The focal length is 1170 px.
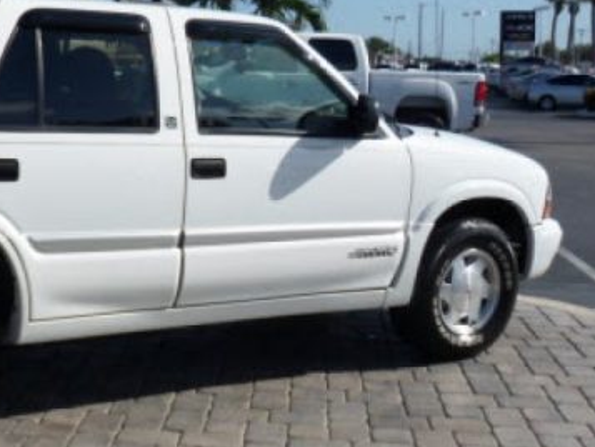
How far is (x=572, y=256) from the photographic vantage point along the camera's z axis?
34.5 ft

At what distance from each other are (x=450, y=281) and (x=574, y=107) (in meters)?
41.3

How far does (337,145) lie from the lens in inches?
228

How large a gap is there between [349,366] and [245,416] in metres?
1.06

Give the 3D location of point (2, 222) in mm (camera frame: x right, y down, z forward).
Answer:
(-1221, -2, 4754)

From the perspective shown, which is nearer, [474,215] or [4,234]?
[4,234]

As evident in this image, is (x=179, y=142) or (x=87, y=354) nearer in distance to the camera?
(x=179, y=142)

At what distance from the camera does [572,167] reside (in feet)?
65.3

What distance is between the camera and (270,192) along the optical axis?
5.54m

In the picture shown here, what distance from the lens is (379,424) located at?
5451 millimetres

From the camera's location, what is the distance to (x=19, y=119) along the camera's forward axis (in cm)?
484

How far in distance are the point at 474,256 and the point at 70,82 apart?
99.4 inches

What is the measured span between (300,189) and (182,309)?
0.82 m

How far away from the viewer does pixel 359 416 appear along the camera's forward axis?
18.3 feet

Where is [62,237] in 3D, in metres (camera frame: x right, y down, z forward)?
(-1.00, 0.06, 4.94)

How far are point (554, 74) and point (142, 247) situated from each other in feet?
144

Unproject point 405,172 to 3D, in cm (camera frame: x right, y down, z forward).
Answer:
(54, -26, 605)

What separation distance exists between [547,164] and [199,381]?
608 inches

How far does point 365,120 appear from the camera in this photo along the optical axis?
5.82 m

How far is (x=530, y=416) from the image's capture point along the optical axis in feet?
18.6
